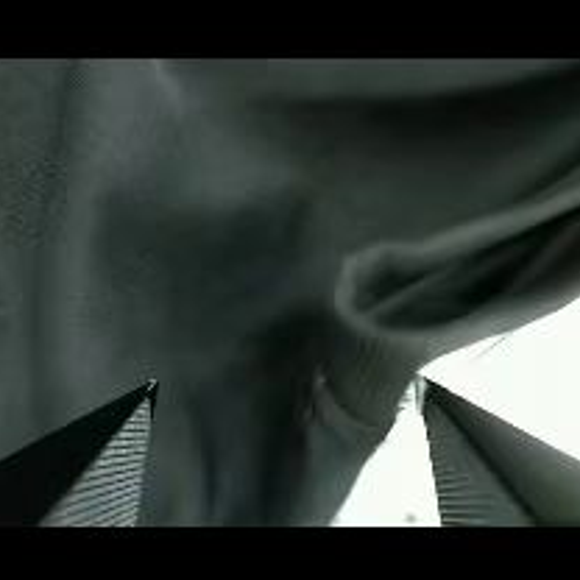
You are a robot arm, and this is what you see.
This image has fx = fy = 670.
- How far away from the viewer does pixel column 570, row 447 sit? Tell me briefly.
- 15.4 in, roughly.
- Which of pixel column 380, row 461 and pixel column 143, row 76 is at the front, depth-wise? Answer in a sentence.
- Pixel column 143, row 76 is in front.
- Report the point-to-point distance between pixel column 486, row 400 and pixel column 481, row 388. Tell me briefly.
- Looks like 0.3 in.
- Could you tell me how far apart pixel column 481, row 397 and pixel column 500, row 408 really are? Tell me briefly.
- Around 0.7 in, point to point.
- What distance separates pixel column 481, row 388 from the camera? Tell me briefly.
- Somewhere near 14.0 in.
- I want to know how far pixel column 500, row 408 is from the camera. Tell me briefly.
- 14.3 in or so.
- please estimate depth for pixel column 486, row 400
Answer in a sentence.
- Pixel column 486, row 400 sits about 14.1 in away.
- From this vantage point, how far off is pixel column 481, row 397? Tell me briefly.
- 14.0 in from the camera.
